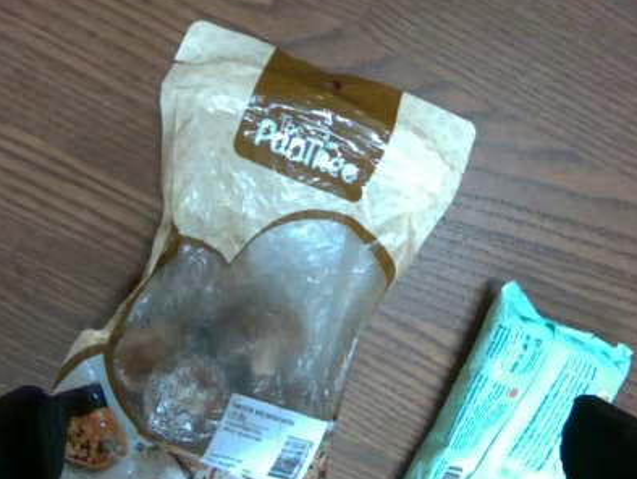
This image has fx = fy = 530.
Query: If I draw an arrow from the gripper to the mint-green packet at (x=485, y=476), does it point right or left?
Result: right
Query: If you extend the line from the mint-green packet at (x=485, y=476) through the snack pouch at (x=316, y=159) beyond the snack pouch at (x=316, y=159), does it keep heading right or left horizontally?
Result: left
